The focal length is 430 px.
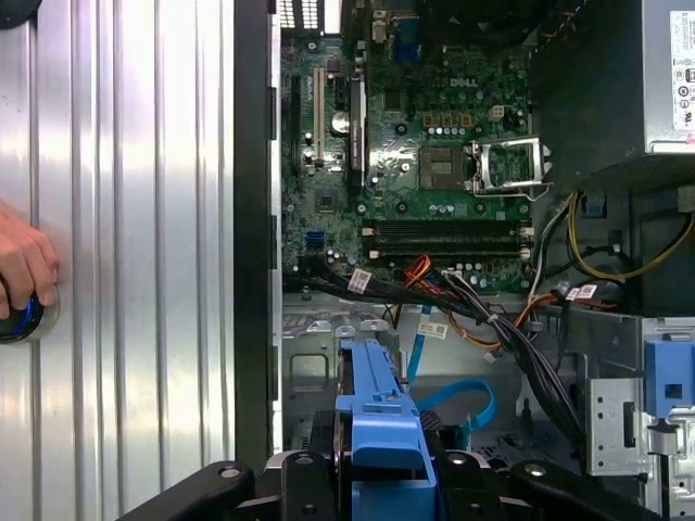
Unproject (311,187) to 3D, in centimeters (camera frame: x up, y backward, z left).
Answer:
(7.4, -40.7, 3.2)

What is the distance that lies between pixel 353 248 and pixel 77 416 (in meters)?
0.31

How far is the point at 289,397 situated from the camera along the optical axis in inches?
16.35

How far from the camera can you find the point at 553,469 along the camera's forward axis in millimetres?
109

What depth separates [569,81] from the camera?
14.26 inches

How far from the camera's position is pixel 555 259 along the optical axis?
16.76 inches

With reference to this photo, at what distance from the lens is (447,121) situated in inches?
16.12

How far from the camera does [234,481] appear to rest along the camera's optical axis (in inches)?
3.99

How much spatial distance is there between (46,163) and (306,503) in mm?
457

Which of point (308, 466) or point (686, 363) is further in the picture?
point (686, 363)

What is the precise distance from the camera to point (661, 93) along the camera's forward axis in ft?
0.91

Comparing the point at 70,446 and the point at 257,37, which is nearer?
the point at 257,37

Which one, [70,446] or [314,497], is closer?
[314,497]

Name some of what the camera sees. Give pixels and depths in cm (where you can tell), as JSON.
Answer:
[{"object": "ribbed counter", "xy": [140, 271], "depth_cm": 41.9}, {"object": "blue cable", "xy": [484, 414]}, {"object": "main board", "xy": [422, 163], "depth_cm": 41.1}]

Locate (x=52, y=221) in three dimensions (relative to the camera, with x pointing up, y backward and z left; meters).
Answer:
(0.042, -0.416, 0.285)

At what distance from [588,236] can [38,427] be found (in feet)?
1.88

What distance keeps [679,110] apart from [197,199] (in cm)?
39.4

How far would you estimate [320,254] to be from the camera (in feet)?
1.32
